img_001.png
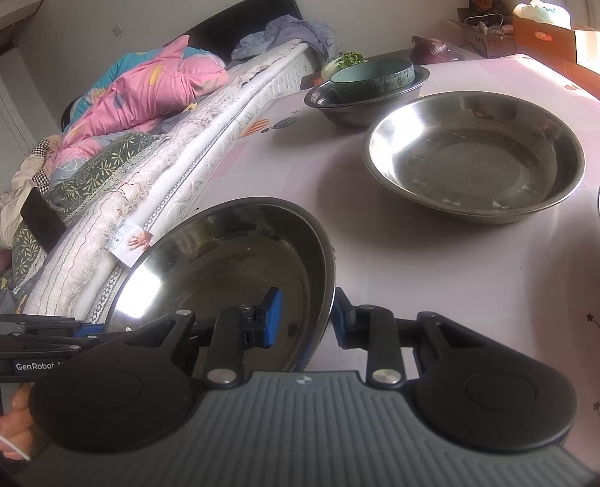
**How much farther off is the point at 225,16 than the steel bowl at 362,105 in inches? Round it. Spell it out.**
Forty-six inches

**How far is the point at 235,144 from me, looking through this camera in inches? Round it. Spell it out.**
Eighteen inches

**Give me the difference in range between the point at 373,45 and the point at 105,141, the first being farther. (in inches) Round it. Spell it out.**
Thirty-three inches

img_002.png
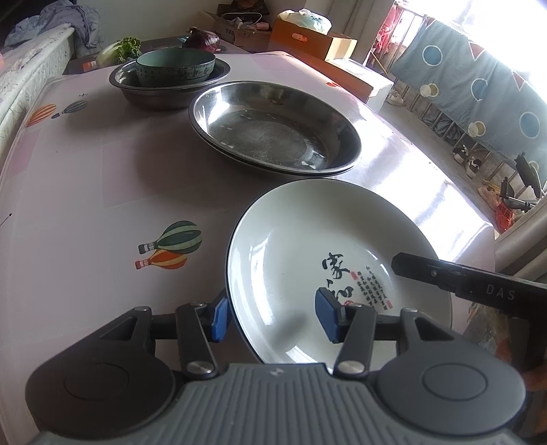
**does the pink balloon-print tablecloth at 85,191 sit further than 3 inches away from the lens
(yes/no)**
Yes

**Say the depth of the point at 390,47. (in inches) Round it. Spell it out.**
Seventy-five inches

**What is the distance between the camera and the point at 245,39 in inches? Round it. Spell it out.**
Fifty inches

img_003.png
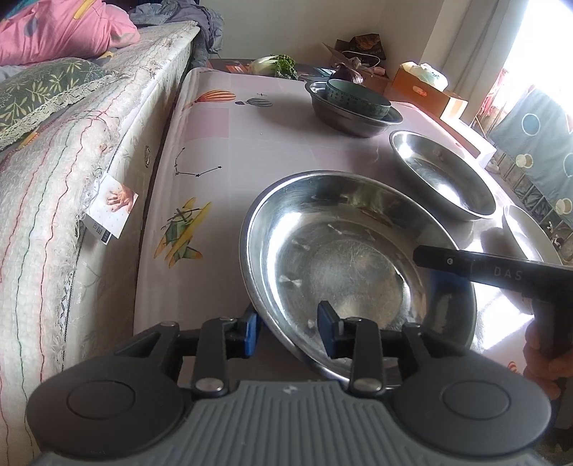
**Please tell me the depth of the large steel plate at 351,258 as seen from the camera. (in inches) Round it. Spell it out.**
Eight inches

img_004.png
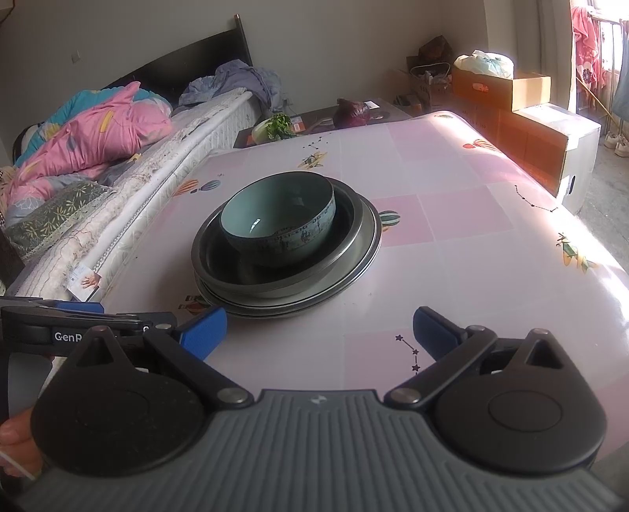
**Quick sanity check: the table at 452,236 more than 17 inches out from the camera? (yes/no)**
No

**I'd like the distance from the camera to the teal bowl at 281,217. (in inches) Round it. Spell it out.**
Twelve inches

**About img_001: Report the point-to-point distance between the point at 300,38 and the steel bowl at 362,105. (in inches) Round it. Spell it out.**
Fifty-one inches

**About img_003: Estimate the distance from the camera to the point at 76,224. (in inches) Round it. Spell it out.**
Six inches

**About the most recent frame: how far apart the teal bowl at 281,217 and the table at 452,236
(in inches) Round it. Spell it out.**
Seven inches

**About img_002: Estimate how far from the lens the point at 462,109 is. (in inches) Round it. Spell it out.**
Sixty-two inches

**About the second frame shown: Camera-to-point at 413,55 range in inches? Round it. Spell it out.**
Sixty-seven inches

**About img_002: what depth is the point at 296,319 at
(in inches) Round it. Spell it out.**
Six inches

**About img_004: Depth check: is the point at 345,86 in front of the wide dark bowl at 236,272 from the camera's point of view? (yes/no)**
No

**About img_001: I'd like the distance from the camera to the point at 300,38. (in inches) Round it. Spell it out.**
Forty-nine inches

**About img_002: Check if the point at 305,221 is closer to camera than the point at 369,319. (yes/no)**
No

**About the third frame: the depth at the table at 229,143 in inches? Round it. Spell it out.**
Twelve inches

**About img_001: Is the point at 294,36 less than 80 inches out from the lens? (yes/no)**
Yes

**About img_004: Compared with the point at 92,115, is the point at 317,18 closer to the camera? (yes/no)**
No

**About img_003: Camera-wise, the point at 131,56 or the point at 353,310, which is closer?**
The point at 353,310

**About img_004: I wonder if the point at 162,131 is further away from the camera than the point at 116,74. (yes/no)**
No

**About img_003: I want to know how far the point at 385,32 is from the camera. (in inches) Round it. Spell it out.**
Fifty-four inches

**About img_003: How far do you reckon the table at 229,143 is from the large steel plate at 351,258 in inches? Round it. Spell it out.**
Eight inches

